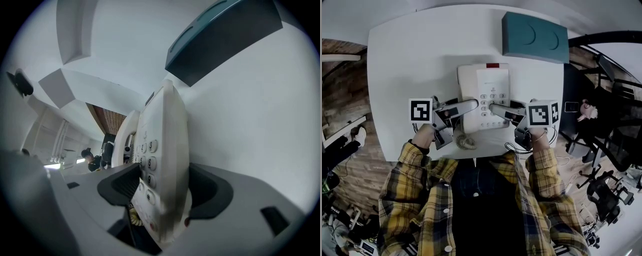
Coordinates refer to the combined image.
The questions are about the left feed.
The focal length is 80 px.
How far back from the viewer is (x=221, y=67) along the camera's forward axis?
0.082 metres

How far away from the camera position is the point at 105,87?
0.402 metres

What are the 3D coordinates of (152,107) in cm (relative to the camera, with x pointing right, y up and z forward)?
(-1.2, 2.6, 10.3)

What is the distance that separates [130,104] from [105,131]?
216.0 cm

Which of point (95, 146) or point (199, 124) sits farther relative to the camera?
point (95, 146)

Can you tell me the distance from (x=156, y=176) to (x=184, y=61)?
0.508 ft

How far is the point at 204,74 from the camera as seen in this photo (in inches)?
4.19

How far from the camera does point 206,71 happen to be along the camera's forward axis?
10.1 centimetres

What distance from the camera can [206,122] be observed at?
0.098m

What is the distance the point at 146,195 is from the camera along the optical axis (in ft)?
0.227

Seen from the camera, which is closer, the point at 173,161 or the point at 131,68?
the point at 173,161

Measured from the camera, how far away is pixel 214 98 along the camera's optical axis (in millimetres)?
91

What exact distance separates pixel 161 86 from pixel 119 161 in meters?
0.155

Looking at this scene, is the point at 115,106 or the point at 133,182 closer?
the point at 133,182

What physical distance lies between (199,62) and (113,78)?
45.2 centimetres

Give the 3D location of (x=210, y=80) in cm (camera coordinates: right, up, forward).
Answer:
(8.2, 7.6, 9.9)

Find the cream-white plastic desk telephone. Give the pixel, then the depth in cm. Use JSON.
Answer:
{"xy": [167, 145], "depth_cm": 6.8}

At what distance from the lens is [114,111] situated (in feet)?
2.166
